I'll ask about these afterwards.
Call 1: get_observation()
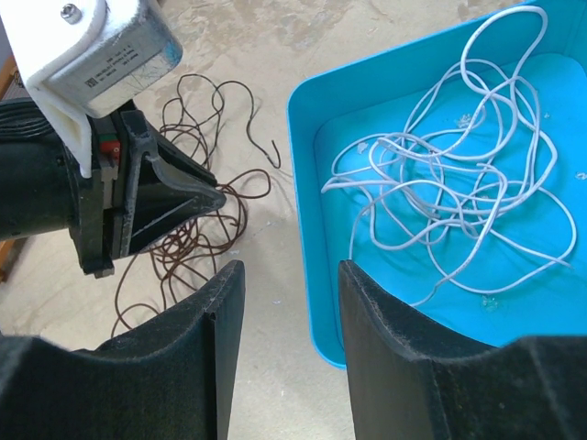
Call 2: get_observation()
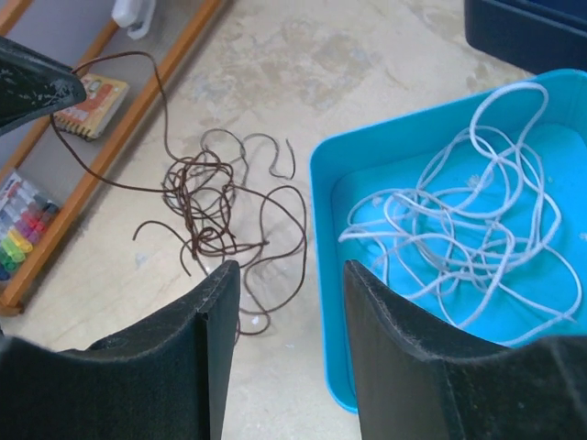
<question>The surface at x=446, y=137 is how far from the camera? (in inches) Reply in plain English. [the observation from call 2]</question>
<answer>11.6 inches, roughly.</answer>
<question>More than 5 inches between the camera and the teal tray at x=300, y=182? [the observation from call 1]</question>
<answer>yes</answer>
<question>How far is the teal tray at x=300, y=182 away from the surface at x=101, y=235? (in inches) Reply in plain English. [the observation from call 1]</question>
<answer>The distance is about 4.7 inches.</answer>
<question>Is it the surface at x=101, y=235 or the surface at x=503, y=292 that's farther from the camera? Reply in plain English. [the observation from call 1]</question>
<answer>The surface at x=503, y=292 is further away.</answer>
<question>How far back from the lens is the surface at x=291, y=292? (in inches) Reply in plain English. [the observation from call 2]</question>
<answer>It's 12.6 inches away.</answer>
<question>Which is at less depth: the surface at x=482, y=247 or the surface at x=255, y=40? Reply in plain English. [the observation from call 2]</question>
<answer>The closer one is the surface at x=482, y=247.</answer>
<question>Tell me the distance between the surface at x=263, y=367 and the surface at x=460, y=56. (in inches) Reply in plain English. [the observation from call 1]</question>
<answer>About 9.9 inches, straight-line.</answer>
